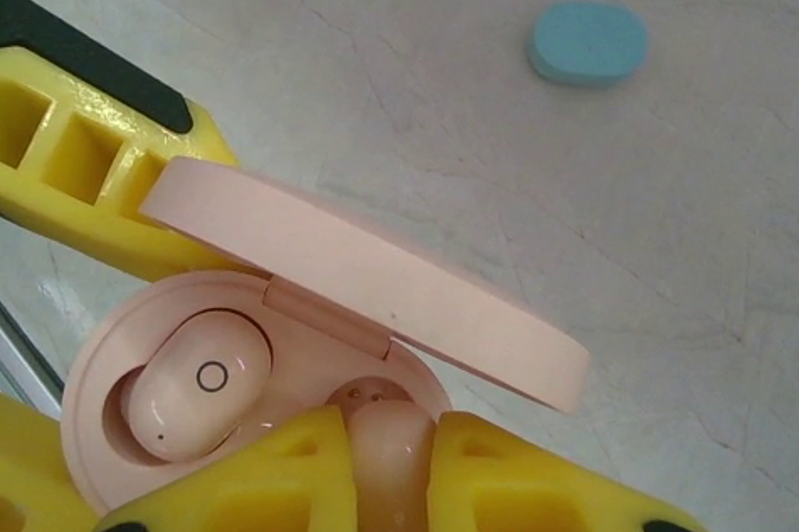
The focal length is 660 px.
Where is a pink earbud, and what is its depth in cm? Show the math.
Position in the image: (180, 406)
Edge pixels: (141, 445), (255, 327)
Apparent span = sqrt((255 - 141)**2 + (445 - 327)**2) = 164 px
Physical span ~ 2.1 cm
Depth = focal length * physical span / apparent span = 660 * 2.1 / 164 = 8.5 cm
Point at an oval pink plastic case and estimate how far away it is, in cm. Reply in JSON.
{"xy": [342, 297], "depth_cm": 6.4}
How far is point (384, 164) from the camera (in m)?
0.356
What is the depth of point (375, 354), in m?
0.099
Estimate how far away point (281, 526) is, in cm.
7.1
